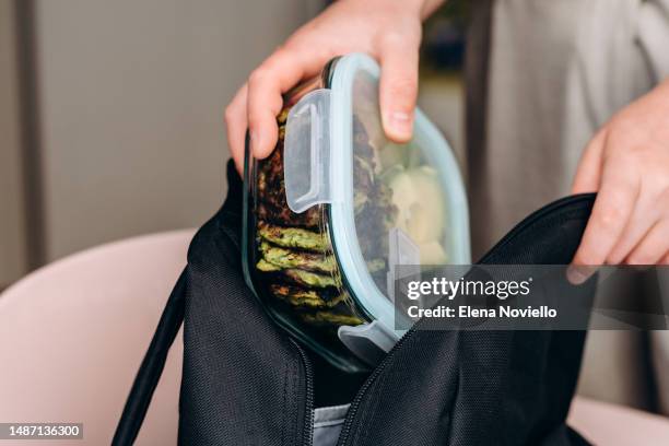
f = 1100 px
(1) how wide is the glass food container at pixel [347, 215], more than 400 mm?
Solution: Nope.
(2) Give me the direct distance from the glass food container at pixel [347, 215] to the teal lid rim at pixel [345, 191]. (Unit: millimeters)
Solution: Roughly 12 mm in a straight line.
